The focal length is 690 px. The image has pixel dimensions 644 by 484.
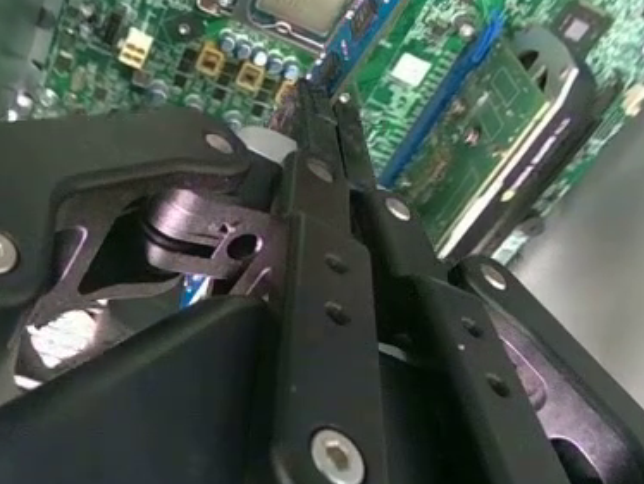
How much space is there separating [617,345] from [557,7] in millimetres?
138

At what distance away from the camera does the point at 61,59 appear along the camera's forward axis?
0.914ft

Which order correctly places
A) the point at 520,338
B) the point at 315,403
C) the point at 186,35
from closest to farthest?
the point at 315,403, the point at 520,338, the point at 186,35

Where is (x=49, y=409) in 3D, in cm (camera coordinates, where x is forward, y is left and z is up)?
(6.4, 2.6, -1.6)

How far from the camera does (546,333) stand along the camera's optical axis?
11.9 cm

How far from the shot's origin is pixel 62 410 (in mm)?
64

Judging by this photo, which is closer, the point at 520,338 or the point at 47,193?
the point at 47,193

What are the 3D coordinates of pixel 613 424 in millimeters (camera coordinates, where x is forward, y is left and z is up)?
(105, -42, -26)

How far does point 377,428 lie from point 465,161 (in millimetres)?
197

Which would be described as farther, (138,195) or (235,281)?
(235,281)

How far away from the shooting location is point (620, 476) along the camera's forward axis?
0.101 meters

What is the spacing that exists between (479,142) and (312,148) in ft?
0.434

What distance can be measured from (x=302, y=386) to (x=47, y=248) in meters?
0.033

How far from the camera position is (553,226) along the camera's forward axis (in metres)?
0.341

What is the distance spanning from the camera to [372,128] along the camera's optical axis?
309 mm

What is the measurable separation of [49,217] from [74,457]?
31mm

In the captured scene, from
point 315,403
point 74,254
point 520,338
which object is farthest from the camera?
point 520,338

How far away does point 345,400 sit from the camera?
0.247 ft

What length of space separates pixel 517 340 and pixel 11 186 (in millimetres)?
83

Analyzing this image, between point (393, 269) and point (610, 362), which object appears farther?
point (610, 362)

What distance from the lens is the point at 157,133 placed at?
10.7 cm

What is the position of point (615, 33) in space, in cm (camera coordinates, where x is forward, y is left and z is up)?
(28.4, -12.2, 8.7)

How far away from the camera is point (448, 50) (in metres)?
0.286
